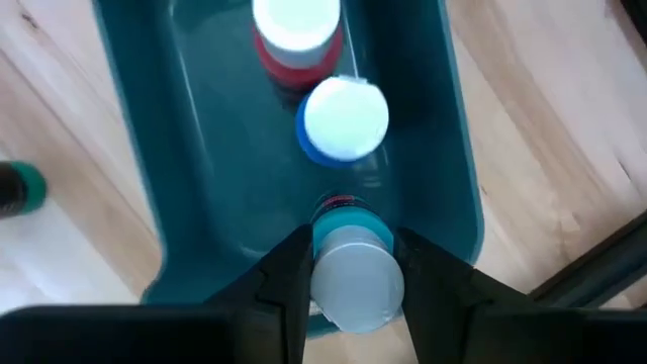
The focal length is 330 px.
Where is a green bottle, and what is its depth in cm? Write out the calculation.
Location: (23, 186)
Endpoints: (23, 162), (23, 213)
Span in pixels = 213 - 162 = 51 px
Real span ≈ 3.1 cm
Depth = focal length × real span / span in pixels = 330 × 3.1 / 51 = 20.1 cm
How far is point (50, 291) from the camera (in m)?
0.21
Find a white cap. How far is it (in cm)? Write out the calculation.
Location: (358, 281)
Endpoints: (325, 239), (385, 323)
Span in pixels = √((385 - 325)² + (323 - 239)²) = 103 px
Real span ≈ 2.8 cm
Depth = focal length × real span / span in pixels = 330 × 2.8 / 103 = 9.0 cm
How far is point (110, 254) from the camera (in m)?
0.21
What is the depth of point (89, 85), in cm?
19.6
